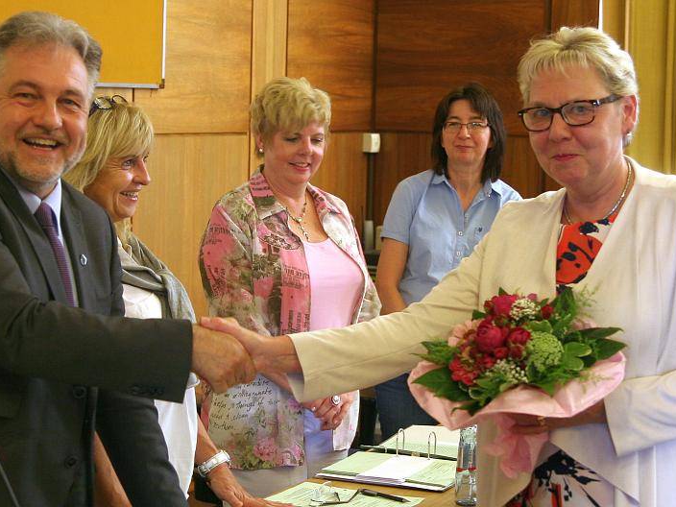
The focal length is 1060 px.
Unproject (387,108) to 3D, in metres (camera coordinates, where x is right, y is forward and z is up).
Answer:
(0.32, 6.88, 0.94)

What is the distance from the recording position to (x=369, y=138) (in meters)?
6.80

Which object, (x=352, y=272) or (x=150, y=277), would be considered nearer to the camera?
(x=150, y=277)

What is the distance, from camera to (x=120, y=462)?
205cm

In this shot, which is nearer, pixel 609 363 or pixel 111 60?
pixel 609 363

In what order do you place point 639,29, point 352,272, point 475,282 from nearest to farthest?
point 475,282, point 352,272, point 639,29

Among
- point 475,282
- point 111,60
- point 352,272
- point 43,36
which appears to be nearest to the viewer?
point 43,36

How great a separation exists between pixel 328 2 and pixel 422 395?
466 centimetres

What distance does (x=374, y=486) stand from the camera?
108 inches

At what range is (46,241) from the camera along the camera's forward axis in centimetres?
182

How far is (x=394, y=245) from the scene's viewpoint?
14.6 feet

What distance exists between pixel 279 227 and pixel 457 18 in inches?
145

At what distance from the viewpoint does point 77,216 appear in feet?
6.47

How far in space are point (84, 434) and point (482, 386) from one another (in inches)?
27.3

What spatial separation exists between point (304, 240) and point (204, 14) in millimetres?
2106

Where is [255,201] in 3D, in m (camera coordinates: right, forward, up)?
(-0.26, 3.38, 0.17)

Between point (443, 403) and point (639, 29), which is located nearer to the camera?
point (443, 403)

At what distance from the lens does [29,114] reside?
6.08 feet

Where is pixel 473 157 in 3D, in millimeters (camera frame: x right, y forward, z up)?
(567, 4425, 399)

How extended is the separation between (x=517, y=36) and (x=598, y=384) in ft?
16.0

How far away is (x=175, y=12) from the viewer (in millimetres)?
4884

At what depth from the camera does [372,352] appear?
2281 millimetres

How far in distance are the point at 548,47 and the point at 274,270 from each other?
1.36 meters
